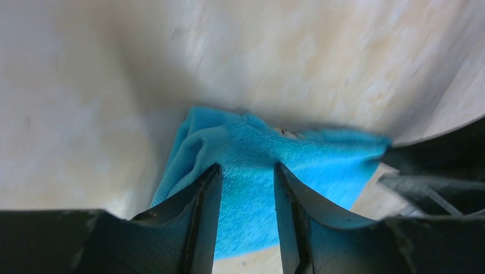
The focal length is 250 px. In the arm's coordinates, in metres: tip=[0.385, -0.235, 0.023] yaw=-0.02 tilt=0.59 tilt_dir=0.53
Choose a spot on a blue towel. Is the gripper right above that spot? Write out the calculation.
Blue towel: at (223, 137)
Going straight down, the gripper lands at: (245, 167)
Gap right in the image ≈ -0.015 m
Gap up in the image ≈ 0.028 m
Image right, in the arm's axes = (cos(yaw), sin(yaw)) = (cos(-0.02), sin(-0.02)) = (1.000, -0.020)
Image up, in the arm's axes = (-sin(yaw), cos(yaw)) = (0.020, 1.000)
Move = gap right · image right + gap up · image up = -0.015 · (1.000, -0.020) + 0.028 · (0.020, 1.000) = (-0.014, 0.028) m
New position = tip + move = (0.385, -0.235) + (-0.014, 0.028) = (0.371, -0.207) m
Length of the move = √((-0.014)² + 0.028²) = 0.031 m
Lined up (within 0.02 m)? 0.031 ≥ 0.02, so no
